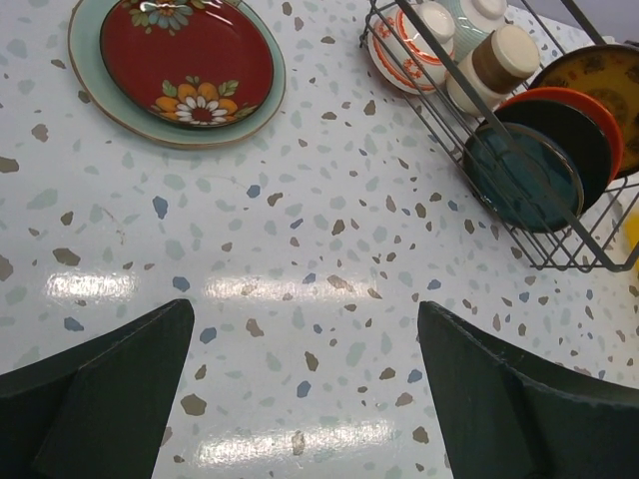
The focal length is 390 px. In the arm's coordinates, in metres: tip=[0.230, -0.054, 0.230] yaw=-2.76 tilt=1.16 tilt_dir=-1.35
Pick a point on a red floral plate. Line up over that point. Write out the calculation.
Red floral plate: at (192, 60)
Where the gripper would land: (230, 337)
Error right in the image ~ -0.058 m
Error up in the image ~ 0.266 m
Image right, in the arm's axes = (cos(yaw), sin(yaw)) = (cos(-2.76), sin(-2.76)) = (-0.928, -0.372)
Image up, in the arm's axes = (-sin(yaw), cos(yaw)) = (0.372, -0.928)
Move = error right * image right + error up * image up = -0.058 * (-0.928, -0.372) + 0.266 * (0.372, -0.928) = (0.153, -0.225) m
Goal = tip + move = (0.230, -0.054) + (0.153, -0.225) = (0.383, -0.279) m
Distance to move = sqrt(0.153**2 + (-0.225)**2) = 0.272 m
Lined up before the move (within 0.02 m)? 0.272 >= 0.02, so no
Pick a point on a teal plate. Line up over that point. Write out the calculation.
Teal plate: at (90, 49)
Where the gripper would land: (230, 337)
Error right in the image ~ -0.144 m
Error up in the image ~ 0.250 m
Image right, in the arm's axes = (cos(yaw), sin(yaw)) = (cos(-2.76), sin(-2.76)) = (-0.928, -0.372)
Image up, in the arm's axes = (-sin(yaw), cos(yaw)) = (0.372, -0.928)
Move = error right * image right + error up * image up = -0.144 * (-0.928, -0.372) + 0.250 * (0.372, -0.928) = (0.227, -0.178) m
Goal = tip + move = (0.230, -0.054) + (0.227, -0.178) = (0.457, -0.232) m
Distance to move = sqrt(0.227**2 + (-0.178)**2) = 0.288 m
Lined up before the move (within 0.02 m)? 0.288 >= 0.02, so no
